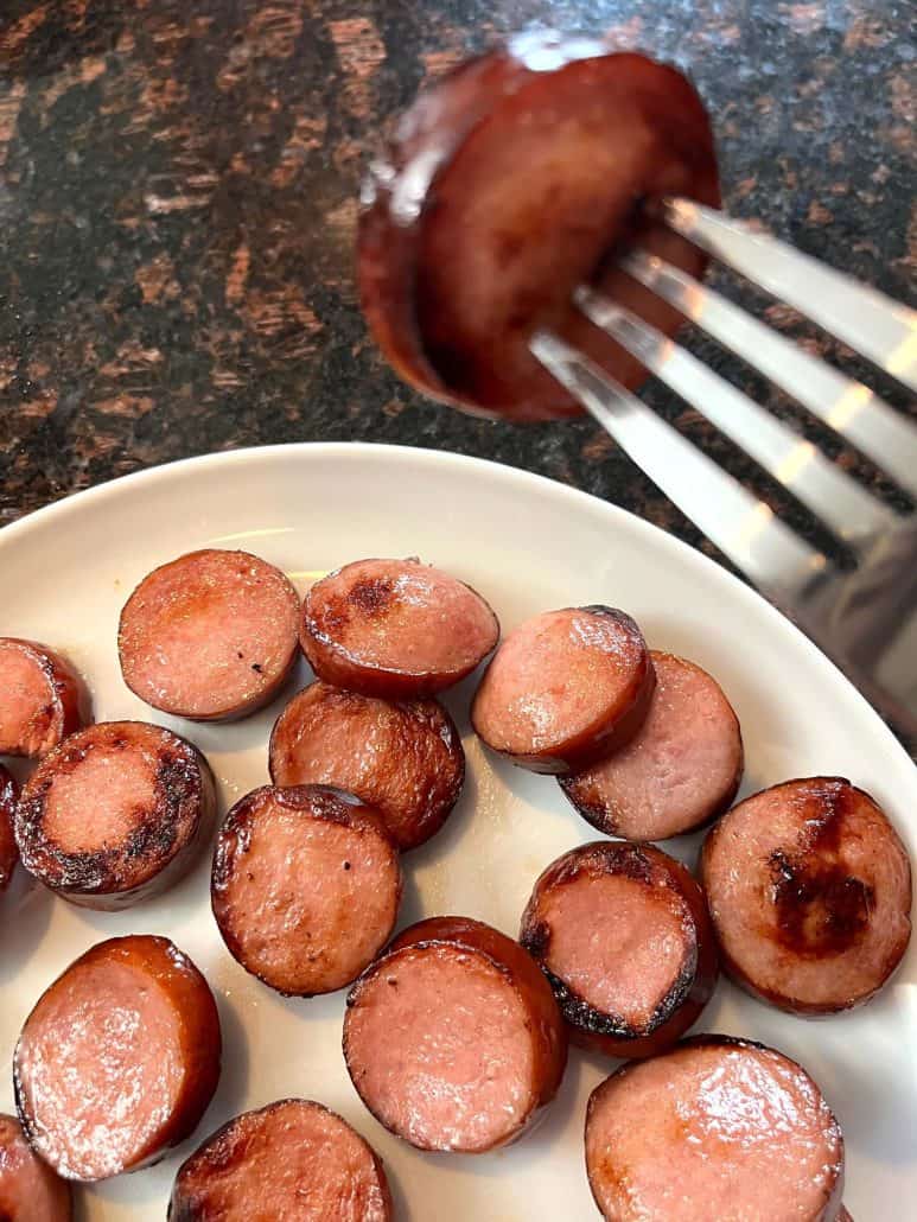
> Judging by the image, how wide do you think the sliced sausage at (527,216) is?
0.035 m.
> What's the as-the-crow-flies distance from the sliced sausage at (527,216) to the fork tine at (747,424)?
0.028 m.
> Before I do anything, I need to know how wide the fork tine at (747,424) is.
0.004 m.
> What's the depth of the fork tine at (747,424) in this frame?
0.152 m.
